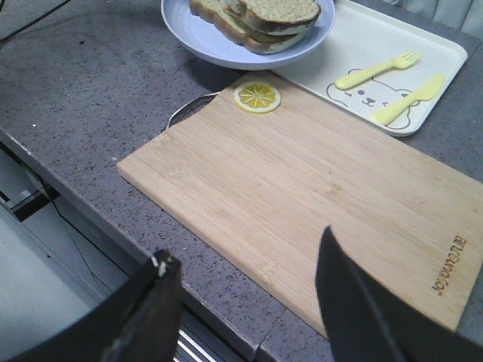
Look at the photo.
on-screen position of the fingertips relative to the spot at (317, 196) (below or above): below
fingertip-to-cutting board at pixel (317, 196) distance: 26 centimeters
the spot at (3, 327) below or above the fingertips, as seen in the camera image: below
